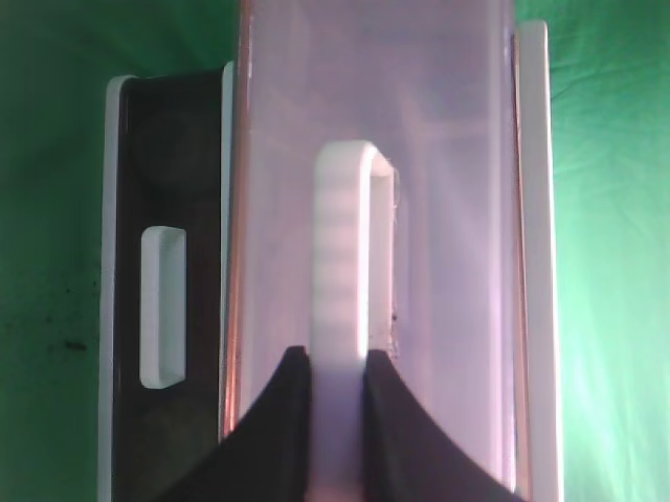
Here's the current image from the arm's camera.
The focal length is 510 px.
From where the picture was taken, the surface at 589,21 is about 490 mm away.
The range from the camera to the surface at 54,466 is 300 mm.
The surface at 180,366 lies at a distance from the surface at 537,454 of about 209 mm.
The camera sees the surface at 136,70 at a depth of 395 mm.
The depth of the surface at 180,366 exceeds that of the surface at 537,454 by 54 mm.
